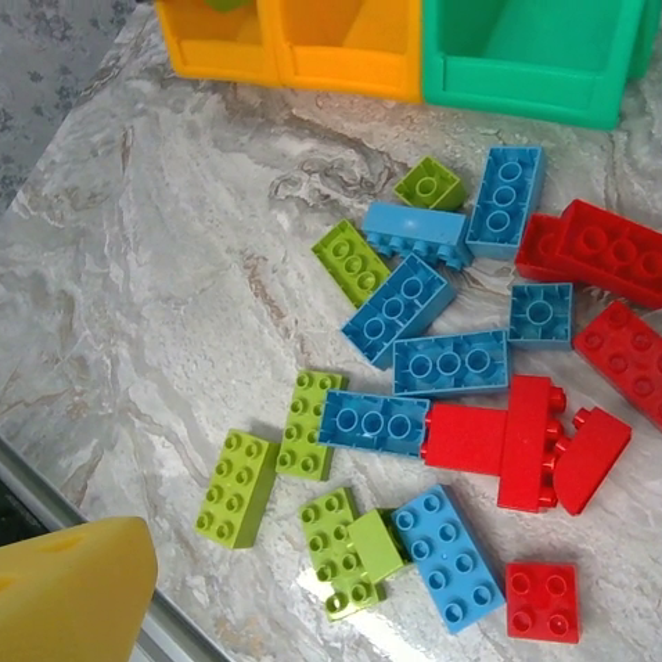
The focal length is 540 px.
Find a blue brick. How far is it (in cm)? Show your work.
Position in the image: (443, 556)
Edges: (418, 496), (480, 618)
Size in the image = √((480 - 418)² + (618 - 496)²) = 137 px
Physical size ≈ 6.3 cm
Depth = focal length · physical size / size in the image = 540 · 6.3 / 137 = 24.8 cm
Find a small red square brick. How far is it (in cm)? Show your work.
Position in the image: (543, 600)
Edges: (506, 602), (578, 602)
Size in the image = 578 - 506 = 72 px
Physical size ≈ 3.2 cm
Depth = focal length · physical size / size in the image = 540 · 3.2 / 72 = 24.0 cm
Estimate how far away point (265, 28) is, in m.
0.375
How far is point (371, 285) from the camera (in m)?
0.336
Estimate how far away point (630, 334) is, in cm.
26.5
